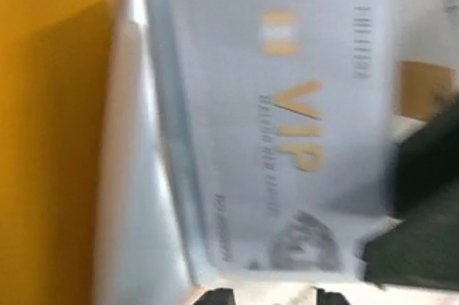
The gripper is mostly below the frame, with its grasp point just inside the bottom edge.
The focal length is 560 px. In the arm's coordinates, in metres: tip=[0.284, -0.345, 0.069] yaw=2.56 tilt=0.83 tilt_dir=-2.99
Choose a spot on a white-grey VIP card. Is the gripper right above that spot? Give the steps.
White-grey VIP card: at (287, 57)
Where the gripper would land: (205, 261)
Gap right in the image ~ 0.016 m
Gap up in the image ~ 0.062 m
Image right, in the arm's axes = (cos(yaw), sin(yaw)) = (cos(2.56), sin(2.56)) = (-0.836, 0.549)
Image up, in the arm's axes = (-sin(yaw), cos(yaw)) = (-0.549, -0.836)
Move = gap right * image right + gap up * image up = 0.016 * (-0.836, 0.549) + 0.062 * (-0.549, -0.836) = (-0.047, -0.043) m
Target = tip + move = (0.284, -0.345) + (-0.047, -0.043) = (0.237, -0.388) m
Distance to move = sqrt((-0.047)**2 + (-0.043)**2) = 0.064 m
Lined up (within 0.02 m)? 0.064 >= 0.02, so no
